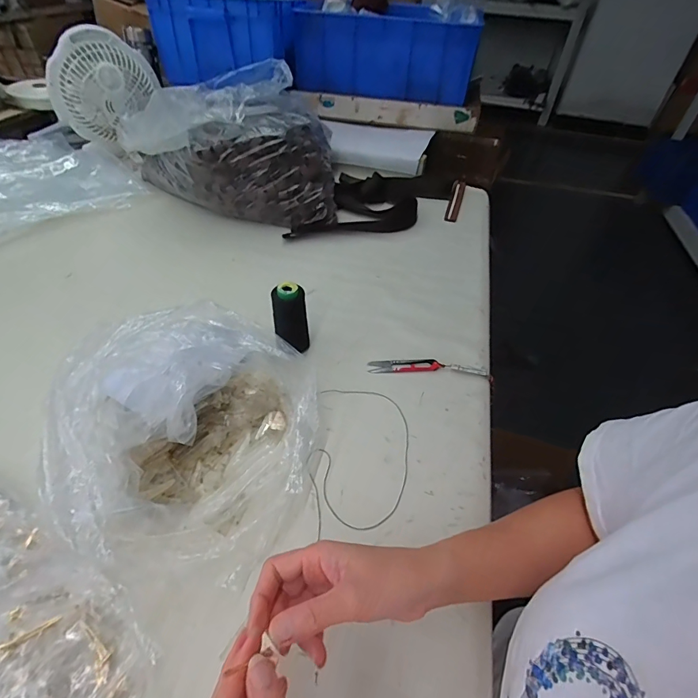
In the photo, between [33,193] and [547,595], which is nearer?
[547,595]

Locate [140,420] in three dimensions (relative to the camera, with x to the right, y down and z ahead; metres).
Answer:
(-0.264, 0.090, 0.503)

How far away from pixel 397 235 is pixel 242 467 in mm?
630

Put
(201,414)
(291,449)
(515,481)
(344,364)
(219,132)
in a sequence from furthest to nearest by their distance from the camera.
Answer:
(515,481)
(219,132)
(344,364)
(201,414)
(291,449)

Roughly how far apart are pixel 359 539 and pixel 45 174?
1118mm

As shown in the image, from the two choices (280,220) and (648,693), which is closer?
(648,693)

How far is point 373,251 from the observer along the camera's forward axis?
835mm

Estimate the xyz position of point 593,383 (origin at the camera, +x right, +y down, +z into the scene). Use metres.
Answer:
(1.094, 0.156, 1.779)

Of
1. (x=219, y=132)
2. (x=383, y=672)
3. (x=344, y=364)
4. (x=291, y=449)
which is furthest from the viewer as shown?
(x=219, y=132)

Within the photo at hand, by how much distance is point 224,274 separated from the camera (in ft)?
2.642

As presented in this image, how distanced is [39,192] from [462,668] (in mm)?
1163

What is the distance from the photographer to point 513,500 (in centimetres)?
108.7

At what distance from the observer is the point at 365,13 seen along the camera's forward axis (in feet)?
3.493

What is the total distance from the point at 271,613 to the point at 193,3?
1.362 m

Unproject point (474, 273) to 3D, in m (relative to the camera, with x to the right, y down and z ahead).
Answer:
(0.245, -0.147, 0.776)

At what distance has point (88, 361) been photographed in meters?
0.429

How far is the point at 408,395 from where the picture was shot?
1.874ft

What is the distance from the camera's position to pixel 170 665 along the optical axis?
355 millimetres

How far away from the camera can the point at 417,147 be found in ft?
3.593

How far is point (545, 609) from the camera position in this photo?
0.281 meters

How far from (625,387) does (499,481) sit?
1.035 metres

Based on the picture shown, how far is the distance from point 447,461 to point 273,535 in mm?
223
